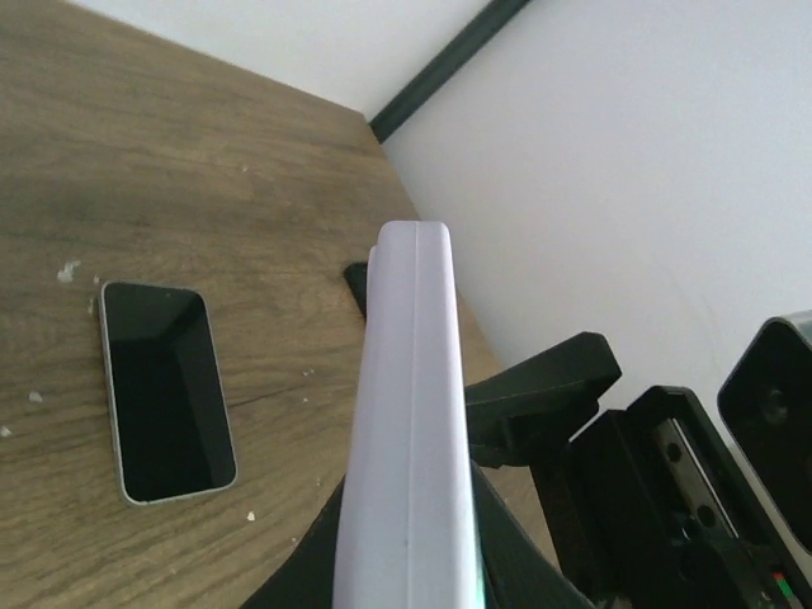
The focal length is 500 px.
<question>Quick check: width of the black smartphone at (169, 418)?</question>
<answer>around 0.070 m</answer>
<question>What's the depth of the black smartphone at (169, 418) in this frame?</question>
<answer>around 0.312 m</answer>
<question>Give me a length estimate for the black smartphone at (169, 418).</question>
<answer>around 0.144 m</answer>
